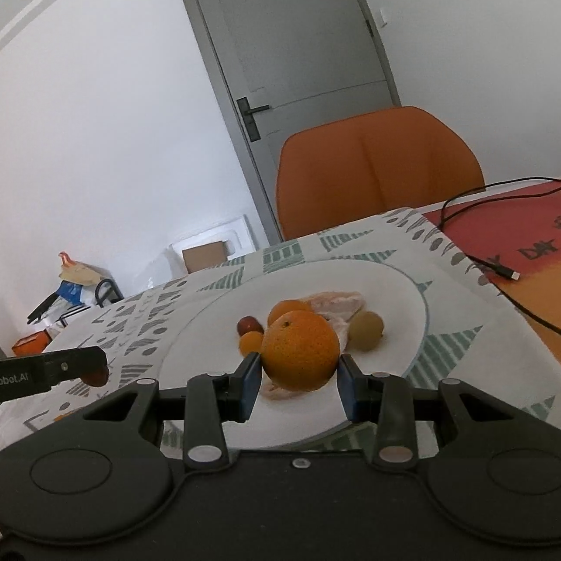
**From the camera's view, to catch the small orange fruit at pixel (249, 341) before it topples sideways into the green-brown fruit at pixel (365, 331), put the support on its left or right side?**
Right.

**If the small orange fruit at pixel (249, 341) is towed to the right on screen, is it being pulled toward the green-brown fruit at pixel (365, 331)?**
Yes.

